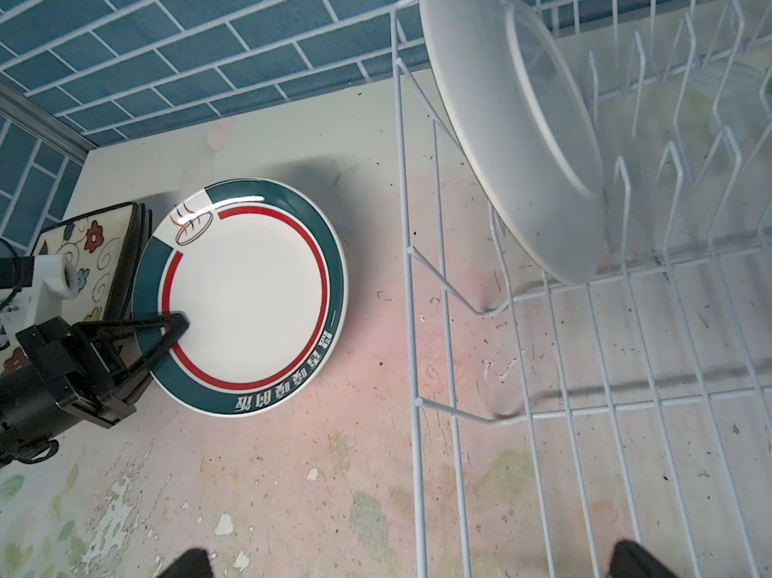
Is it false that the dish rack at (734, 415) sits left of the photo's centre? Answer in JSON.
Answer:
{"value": "yes"}
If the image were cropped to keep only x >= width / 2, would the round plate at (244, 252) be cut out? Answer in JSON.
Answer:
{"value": "yes"}
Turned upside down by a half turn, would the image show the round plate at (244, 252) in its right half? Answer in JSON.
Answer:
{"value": "yes"}
